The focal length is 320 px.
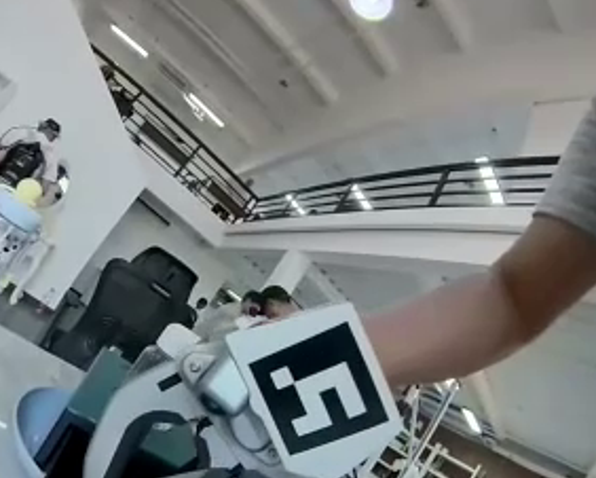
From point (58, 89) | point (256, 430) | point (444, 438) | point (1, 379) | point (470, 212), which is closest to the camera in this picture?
point (256, 430)

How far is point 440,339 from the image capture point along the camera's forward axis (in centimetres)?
27.7

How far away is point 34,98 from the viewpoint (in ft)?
9.114

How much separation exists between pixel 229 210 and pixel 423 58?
4.284m

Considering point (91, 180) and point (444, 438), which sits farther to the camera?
point (444, 438)

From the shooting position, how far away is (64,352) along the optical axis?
1170mm

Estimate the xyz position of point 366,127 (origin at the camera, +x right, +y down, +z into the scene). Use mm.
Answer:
(1166, -1865, 5427)

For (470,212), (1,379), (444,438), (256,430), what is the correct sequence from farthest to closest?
(444,438), (470,212), (1,379), (256,430)

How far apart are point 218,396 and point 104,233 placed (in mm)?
3973

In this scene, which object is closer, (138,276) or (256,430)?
(256,430)

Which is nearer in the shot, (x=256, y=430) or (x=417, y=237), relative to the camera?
(x=256, y=430)

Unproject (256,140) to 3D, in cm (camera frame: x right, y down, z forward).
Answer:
(-98.9, -251.3, 806.5)

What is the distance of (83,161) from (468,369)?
13.396 feet

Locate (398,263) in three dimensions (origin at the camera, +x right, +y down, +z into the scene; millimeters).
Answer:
(886, 197, 2812)

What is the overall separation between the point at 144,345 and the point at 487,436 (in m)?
6.400

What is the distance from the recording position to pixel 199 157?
573.7cm

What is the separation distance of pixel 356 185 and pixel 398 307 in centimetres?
433.9

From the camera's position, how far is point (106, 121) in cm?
339.0

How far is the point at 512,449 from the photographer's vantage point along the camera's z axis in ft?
14.897

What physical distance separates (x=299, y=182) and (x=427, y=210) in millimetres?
5197

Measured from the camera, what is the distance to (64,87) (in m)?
3.007

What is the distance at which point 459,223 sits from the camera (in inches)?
95.56

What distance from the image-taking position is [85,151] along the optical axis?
10.581 feet
